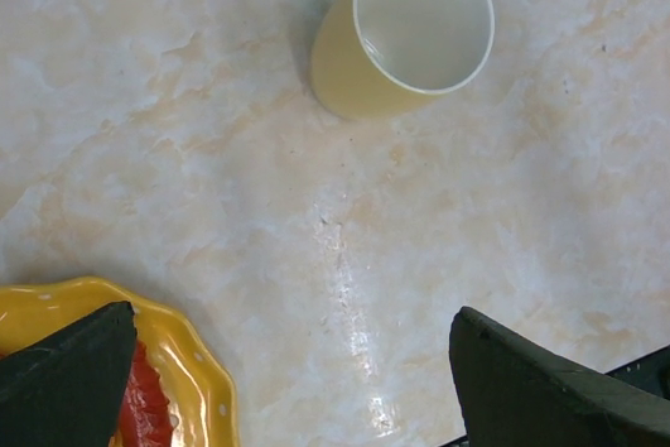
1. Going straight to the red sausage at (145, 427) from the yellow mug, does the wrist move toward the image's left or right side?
Left.
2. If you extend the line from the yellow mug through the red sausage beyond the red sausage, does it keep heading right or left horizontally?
Left.
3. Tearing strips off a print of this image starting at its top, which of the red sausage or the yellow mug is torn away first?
The yellow mug.
